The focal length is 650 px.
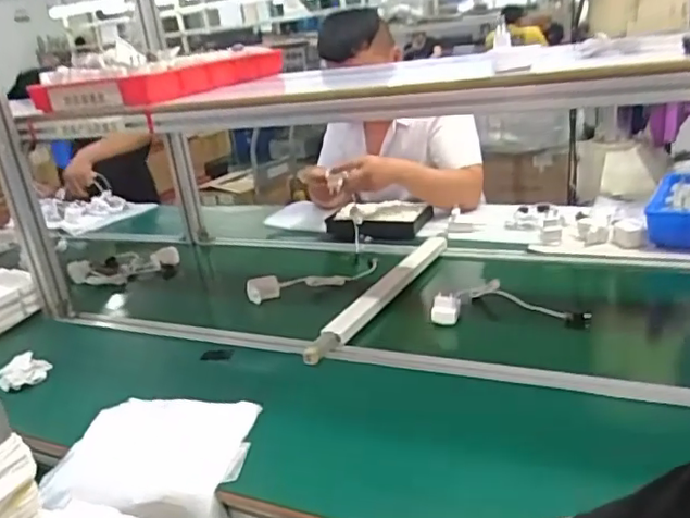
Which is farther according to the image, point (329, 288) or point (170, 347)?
point (329, 288)

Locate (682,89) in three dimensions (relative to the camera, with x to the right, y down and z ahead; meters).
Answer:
(0.352, -0.176, 0.676)

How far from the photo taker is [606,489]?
744mm

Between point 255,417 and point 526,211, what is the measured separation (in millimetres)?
819

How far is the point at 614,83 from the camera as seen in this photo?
70.4 centimetres

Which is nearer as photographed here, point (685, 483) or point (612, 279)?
point (685, 483)

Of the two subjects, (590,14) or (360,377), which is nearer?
(360,377)

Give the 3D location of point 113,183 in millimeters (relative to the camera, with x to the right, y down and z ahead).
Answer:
(-763, -249, 2136)

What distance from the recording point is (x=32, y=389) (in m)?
1.030

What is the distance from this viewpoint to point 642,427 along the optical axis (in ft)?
2.476

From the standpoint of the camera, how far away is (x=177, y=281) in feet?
4.831

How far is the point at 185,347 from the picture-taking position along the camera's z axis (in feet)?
3.601

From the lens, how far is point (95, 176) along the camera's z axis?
2080mm

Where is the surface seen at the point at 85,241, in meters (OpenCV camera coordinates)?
(-0.760, -0.052, 1.898)

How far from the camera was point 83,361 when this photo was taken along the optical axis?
1.128 metres

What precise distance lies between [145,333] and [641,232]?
0.940 m

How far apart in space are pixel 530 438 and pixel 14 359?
0.816 meters

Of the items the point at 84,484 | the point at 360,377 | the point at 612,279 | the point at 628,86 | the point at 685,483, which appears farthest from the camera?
the point at 612,279

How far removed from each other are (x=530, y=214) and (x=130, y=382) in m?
0.884

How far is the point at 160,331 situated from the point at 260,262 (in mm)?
403

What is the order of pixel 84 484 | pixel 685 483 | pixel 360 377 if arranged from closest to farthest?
pixel 685 483, pixel 84 484, pixel 360 377

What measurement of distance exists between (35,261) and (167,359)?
1.311 feet

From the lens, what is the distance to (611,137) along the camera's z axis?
62.08 inches
